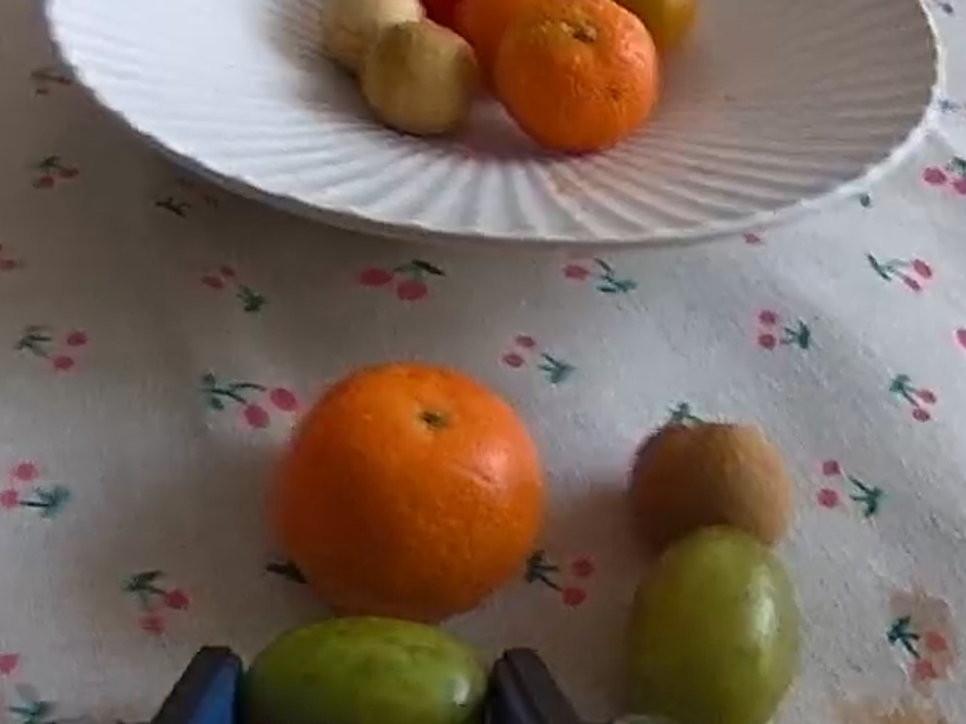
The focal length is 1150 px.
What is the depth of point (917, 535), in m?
0.200
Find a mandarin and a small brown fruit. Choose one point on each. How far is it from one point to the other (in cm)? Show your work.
Mandarin: at (578, 69), depth ≈ 24.2 cm
Small brown fruit: at (711, 481), depth ≈ 18.7 cm
Offset in the image plane ≈ 8.7 cm
Depth offset = 24.2 - 18.7 = 5.5 cm
Distance = √(offset in the image plane² + depth offset²) = √(8.7² + 5.5²) = 10.3 cm
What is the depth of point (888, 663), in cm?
18.4
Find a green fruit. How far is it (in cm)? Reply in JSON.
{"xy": [366, 707], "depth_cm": 13.8}
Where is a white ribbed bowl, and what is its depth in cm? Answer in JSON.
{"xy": [232, 82], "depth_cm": 25.8}
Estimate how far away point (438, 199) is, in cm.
21.7
